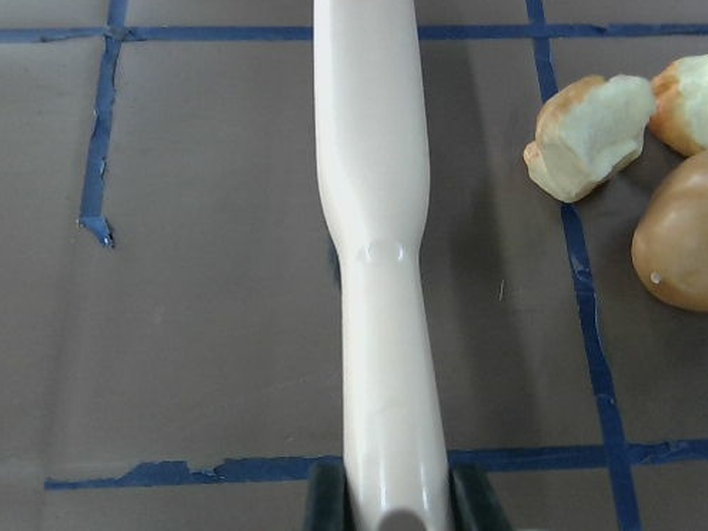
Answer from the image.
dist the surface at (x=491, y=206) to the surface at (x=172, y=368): 6.9 inches.
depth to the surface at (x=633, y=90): 12.4 inches.
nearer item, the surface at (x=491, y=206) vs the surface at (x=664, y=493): The surface at (x=664, y=493).
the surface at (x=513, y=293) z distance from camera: 12.7 inches.
